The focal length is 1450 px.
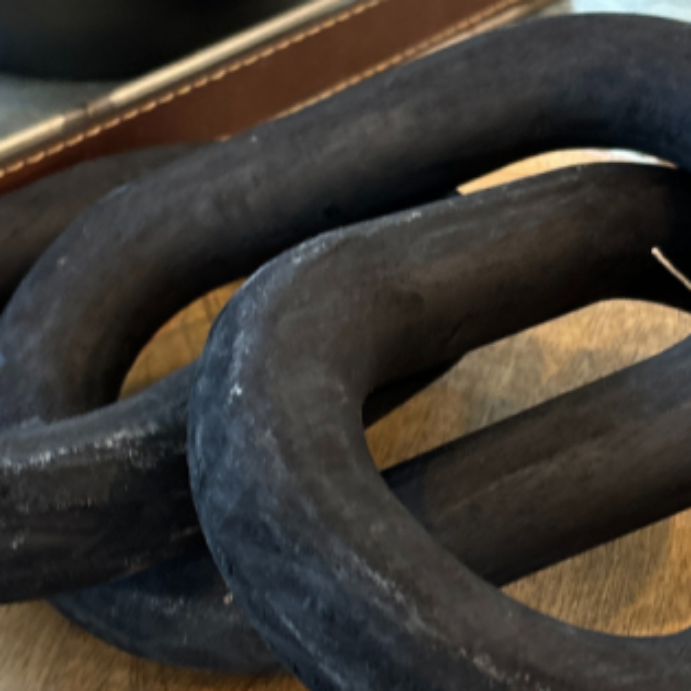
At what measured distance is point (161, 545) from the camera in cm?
35

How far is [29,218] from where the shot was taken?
47cm

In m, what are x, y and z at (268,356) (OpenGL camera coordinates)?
(-0.02, 0.00, -0.32)

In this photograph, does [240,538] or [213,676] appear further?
[213,676]

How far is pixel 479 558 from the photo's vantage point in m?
0.34

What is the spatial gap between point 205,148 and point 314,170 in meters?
0.04

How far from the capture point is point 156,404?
0.35 metres

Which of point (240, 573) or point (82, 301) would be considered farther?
point (82, 301)

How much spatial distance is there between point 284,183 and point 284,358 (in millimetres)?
113

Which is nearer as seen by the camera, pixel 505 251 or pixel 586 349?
pixel 505 251

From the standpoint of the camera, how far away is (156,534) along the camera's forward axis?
13.7 inches

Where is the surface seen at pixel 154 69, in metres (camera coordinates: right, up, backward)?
(-0.08, 0.12, -0.61)

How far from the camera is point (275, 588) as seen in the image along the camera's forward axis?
296 millimetres

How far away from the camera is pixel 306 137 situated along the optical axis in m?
0.43

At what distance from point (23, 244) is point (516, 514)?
0.65 ft

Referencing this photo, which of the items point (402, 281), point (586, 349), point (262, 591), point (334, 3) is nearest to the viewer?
point (262, 591)

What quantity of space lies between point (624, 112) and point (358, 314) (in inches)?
4.8

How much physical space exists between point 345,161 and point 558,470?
12 centimetres

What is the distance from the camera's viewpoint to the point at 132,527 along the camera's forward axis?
345 millimetres

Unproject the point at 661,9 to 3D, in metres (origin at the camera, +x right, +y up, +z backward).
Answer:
(0.16, 0.18, -0.76)

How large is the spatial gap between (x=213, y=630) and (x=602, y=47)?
20cm

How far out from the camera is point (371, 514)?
0.30 meters

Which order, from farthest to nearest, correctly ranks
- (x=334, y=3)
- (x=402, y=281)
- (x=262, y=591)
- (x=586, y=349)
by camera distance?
(x=334, y=3) → (x=586, y=349) → (x=402, y=281) → (x=262, y=591)
